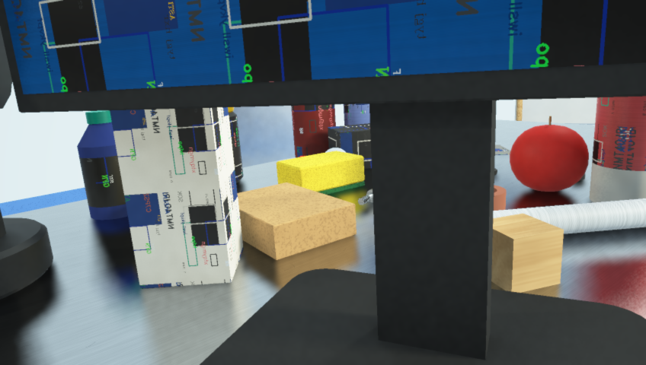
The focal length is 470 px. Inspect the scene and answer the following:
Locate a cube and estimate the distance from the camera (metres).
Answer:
(526, 253), 0.307 metres

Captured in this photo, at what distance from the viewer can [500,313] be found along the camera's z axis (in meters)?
0.271

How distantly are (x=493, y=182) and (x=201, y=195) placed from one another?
20.3 centimetres

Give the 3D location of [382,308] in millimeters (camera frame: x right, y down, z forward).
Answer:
(32, 66, 246)

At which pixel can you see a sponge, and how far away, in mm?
(323, 172), 570 mm

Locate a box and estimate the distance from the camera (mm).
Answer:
(180, 195), 337 mm

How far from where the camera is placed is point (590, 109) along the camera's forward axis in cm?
211.1

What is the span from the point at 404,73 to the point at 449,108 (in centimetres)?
2.6

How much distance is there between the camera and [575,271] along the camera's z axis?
0.339m

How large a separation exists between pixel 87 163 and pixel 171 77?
1.063 feet

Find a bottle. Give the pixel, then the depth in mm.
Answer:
(101, 168), 520 mm

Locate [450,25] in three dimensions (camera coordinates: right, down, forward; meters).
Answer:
(0.052, -0.064, 0.189)

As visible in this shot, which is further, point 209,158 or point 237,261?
point 237,261

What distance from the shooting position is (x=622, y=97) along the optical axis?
44.0 cm

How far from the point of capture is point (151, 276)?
35.1 cm

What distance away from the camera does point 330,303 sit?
11.62 inches

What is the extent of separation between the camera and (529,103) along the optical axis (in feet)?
7.362

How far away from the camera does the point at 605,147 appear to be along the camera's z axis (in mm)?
463

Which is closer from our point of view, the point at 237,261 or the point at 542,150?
the point at 237,261

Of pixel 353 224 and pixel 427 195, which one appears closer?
pixel 427 195

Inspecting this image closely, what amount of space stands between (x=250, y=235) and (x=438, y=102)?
0.259 metres
